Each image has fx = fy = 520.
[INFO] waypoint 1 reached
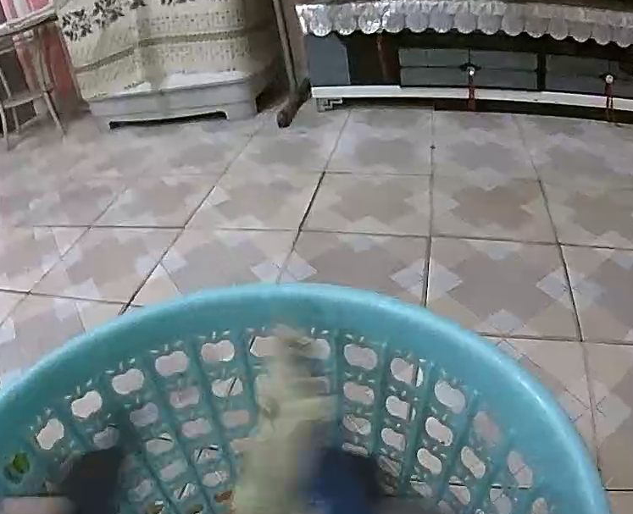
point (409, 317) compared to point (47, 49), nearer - Point (409, 317).
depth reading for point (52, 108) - 213.9 cm.
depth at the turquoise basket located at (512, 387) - 18.6 cm.
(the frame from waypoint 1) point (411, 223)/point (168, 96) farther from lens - Point (168, 96).
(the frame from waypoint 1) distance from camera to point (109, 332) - 22.3 cm.
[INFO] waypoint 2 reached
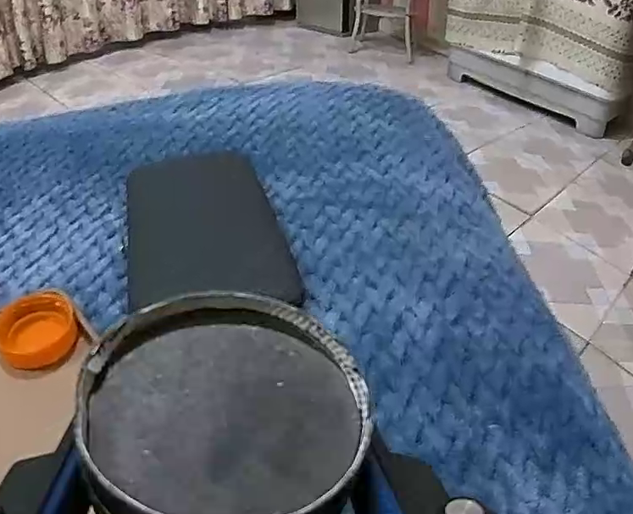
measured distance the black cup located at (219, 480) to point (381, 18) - 269.3 cm.
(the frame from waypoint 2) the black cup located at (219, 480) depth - 8.0 cm.
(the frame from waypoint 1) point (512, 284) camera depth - 100.1 cm.
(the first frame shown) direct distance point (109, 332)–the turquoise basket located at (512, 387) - 17.4 cm.
